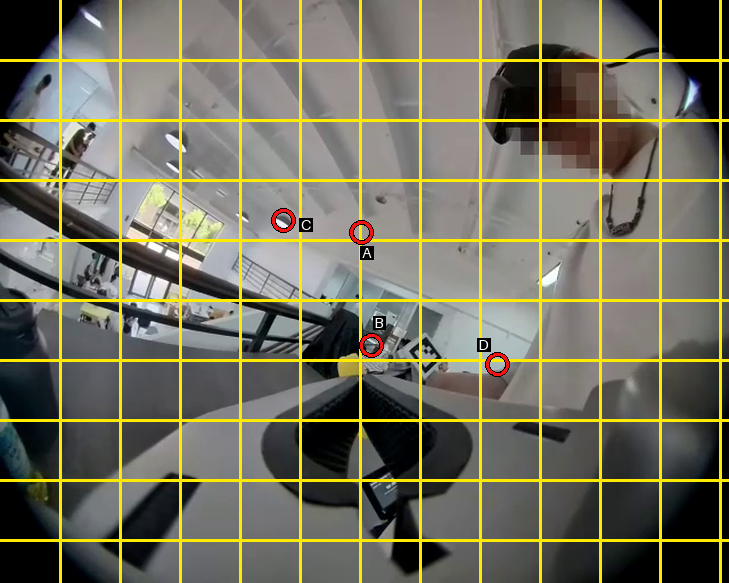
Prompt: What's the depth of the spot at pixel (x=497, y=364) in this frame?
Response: Measured from the camera, the spot at pixel (x=497, y=364) is 2.74m away.

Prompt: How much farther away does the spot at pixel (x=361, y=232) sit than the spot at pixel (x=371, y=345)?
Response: The extra depth of the spot at pixel (x=361, y=232) over the spot at pixel (x=371, y=345) is 1.15m.

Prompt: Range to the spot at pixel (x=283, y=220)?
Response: In camera coordinates, the spot at pixel (x=283, y=220) has a depth of 3.79m.

